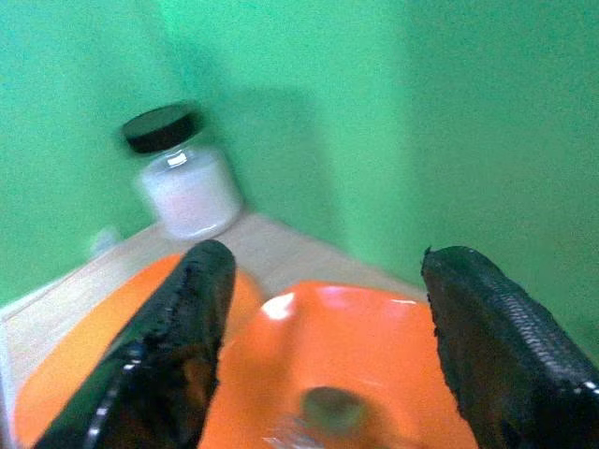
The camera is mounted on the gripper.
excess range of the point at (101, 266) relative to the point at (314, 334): 20.6 cm
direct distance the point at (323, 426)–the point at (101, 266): 39.2 cm
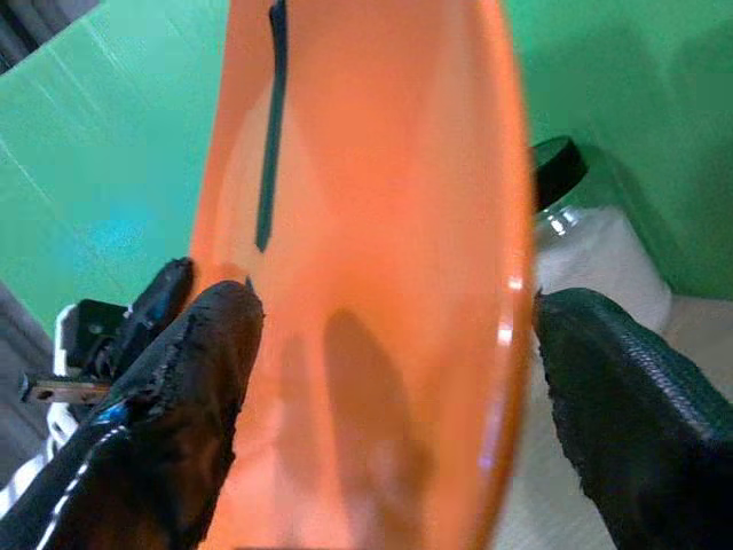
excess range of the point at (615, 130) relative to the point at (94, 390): 8.0 cm
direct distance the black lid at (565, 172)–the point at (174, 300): 26.9 cm
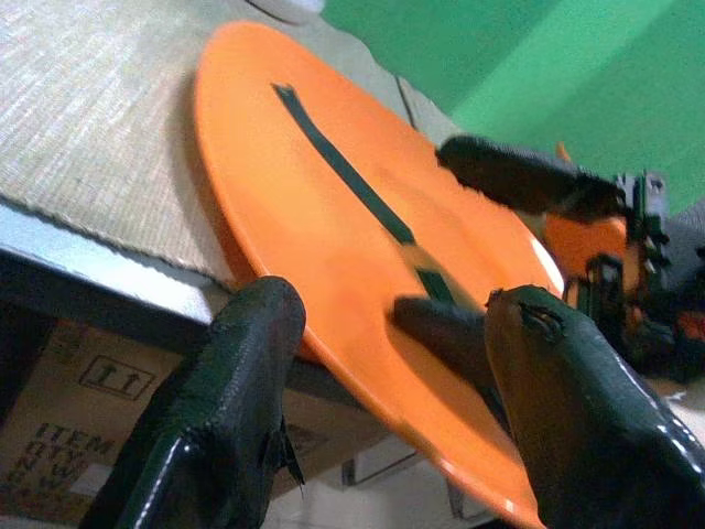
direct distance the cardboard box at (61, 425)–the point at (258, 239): 43.3 cm
